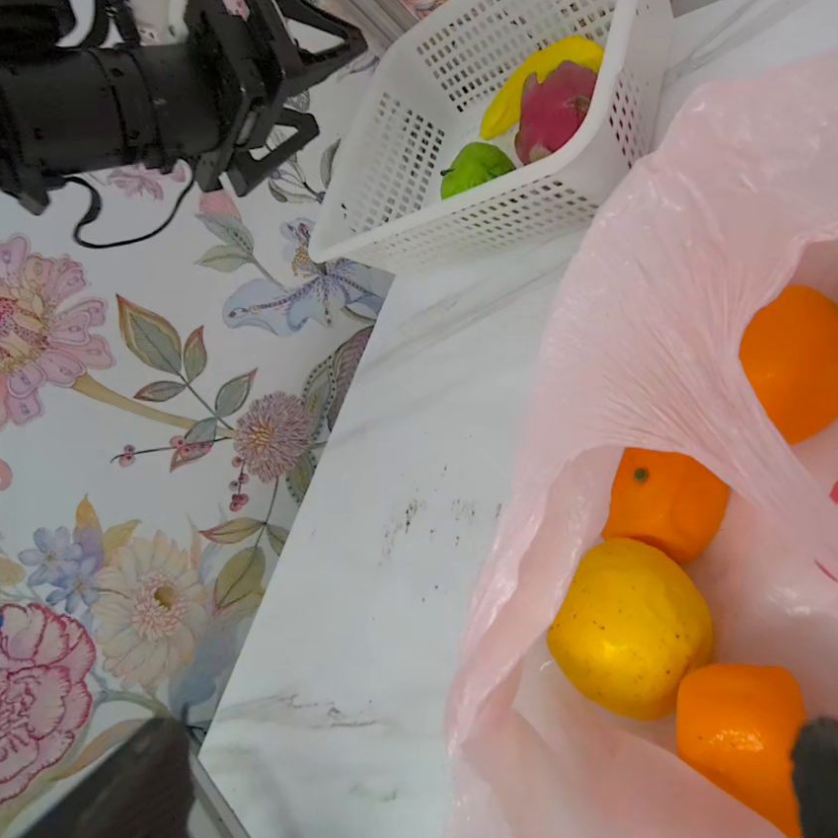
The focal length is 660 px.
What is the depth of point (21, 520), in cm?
58.4
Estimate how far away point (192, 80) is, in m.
0.362
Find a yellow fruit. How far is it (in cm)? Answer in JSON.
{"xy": [629, 638], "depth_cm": 30.3}
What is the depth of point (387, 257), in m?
0.611
